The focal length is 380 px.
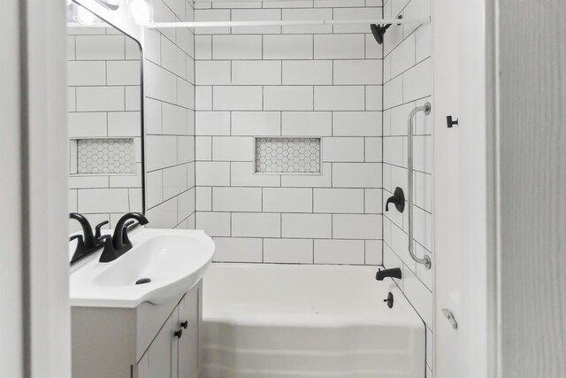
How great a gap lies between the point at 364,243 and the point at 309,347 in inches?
41.5

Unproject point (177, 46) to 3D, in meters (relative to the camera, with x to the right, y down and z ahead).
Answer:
(-0.64, -0.86, 2.33)

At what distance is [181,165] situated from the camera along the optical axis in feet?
8.09

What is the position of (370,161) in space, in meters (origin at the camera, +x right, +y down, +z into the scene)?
(0.61, -0.19, 2.68)

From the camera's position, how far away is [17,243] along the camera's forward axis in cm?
34

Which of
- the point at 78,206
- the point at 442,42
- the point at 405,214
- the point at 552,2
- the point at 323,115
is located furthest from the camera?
the point at 323,115

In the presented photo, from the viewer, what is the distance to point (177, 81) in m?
2.34

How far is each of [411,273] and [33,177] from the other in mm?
1971

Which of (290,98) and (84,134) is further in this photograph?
(290,98)

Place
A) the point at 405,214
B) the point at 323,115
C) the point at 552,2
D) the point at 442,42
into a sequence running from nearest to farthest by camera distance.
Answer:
the point at 552,2 → the point at 442,42 → the point at 405,214 → the point at 323,115

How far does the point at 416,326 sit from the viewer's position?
1.84 meters

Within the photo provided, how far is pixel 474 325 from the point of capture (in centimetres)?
53

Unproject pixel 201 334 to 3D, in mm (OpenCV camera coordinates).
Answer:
(-396, 702, 1855)

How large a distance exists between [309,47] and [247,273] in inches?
64.7

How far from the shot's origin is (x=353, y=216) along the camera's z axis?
2725 mm

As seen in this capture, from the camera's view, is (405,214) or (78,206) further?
(405,214)

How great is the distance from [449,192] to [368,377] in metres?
1.03

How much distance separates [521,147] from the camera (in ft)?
1.57

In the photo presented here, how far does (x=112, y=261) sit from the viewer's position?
138 cm

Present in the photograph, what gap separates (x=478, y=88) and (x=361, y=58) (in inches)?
89.5

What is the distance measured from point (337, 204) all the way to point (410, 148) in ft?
3.03

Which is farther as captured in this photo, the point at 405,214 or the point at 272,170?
the point at 272,170

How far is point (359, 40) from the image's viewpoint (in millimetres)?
2633
